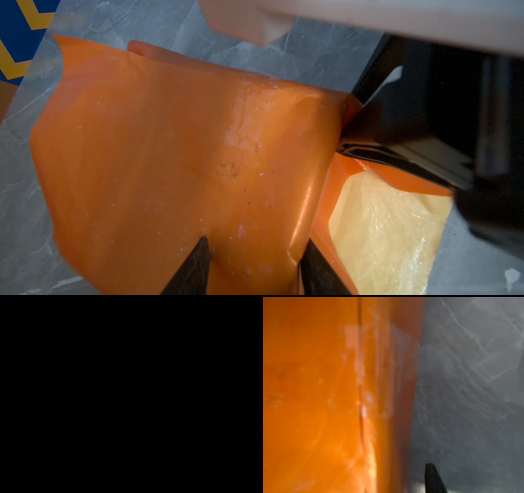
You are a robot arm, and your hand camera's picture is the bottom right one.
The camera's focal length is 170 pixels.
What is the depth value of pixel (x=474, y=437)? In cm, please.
10.9 centimeters
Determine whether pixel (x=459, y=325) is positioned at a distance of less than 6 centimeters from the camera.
no
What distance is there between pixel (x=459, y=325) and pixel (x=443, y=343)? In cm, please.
1.5 centimeters
